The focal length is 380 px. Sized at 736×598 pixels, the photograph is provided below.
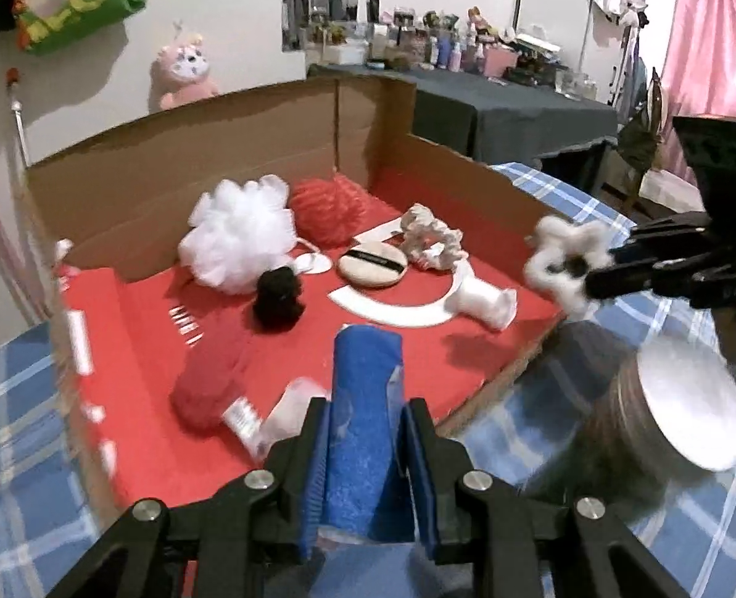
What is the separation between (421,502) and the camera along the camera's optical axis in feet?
0.26

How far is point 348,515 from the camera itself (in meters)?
0.09

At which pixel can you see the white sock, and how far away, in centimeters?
[483, 305], 27.7 centimeters

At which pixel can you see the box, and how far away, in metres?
[489,182], 0.327 metres

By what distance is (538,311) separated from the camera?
0.970 feet

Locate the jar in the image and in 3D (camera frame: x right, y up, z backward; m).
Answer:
[674,416], at (0.095, -0.035, -0.084)

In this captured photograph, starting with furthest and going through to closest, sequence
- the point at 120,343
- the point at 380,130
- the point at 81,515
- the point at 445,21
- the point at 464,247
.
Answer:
1. the point at 445,21
2. the point at 380,130
3. the point at 464,247
4. the point at 120,343
5. the point at 81,515

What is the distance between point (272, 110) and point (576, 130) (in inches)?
48.90

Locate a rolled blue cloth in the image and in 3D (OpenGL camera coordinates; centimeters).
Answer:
(362,416), at (-0.2, -3.6, -11.1)

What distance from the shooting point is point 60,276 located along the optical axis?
0.660 feet

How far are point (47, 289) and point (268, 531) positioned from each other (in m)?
0.24

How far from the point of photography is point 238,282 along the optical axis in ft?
0.86

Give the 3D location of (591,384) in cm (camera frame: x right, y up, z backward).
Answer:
(16.8, -6.2, -24.4)

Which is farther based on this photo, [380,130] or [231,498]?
[380,130]

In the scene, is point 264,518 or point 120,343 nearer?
point 264,518

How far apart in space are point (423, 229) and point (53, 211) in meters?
0.30

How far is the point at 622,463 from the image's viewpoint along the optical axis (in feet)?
0.32

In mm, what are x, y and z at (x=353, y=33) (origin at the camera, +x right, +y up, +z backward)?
(-50, 915, -1071)

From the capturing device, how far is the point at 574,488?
0.12 meters

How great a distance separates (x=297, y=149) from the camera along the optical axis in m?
0.34

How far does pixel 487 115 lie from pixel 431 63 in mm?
661

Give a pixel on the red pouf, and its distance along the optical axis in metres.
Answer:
(211, 386), 0.193 metres
